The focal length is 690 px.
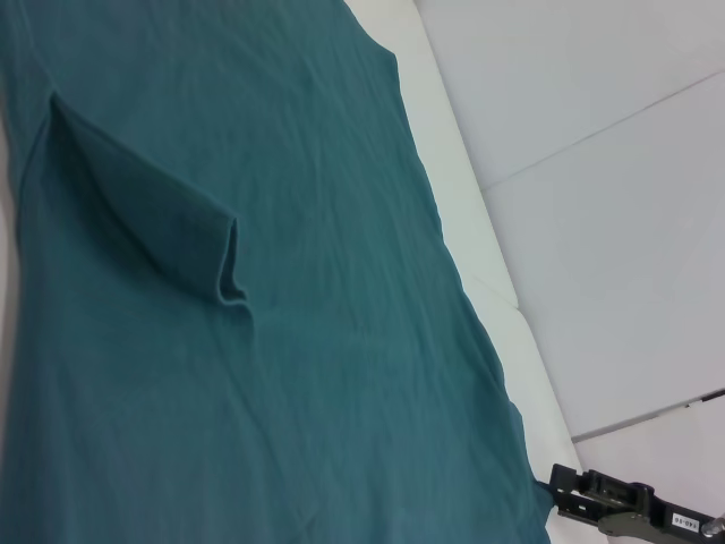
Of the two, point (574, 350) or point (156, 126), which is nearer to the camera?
point (156, 126)

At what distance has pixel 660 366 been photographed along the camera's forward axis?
825 millimetres

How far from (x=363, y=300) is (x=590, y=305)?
508 mm

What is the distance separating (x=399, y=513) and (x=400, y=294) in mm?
191

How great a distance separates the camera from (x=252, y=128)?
0.441 meters

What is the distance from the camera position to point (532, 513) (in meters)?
0.570

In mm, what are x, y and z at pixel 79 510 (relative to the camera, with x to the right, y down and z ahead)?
(-83, 71, 212)

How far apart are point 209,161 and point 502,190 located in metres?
0.691

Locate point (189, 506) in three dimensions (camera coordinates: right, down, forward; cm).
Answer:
(-6.1, 8.5, 25.7)

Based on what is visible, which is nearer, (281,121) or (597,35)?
(281,121)

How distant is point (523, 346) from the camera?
851 mm

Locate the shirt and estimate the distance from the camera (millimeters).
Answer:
[259,339], 346 millimeters

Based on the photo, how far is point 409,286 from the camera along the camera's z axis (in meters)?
0.569

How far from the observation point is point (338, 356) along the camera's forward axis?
41.2 cm

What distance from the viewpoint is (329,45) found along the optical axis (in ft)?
2.127

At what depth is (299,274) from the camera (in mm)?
413

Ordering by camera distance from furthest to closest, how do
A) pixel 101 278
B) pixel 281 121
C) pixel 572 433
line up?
1. pixel 572 433
2. pixel 281 121
3. pixel 101 278

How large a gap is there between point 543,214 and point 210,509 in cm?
78.0
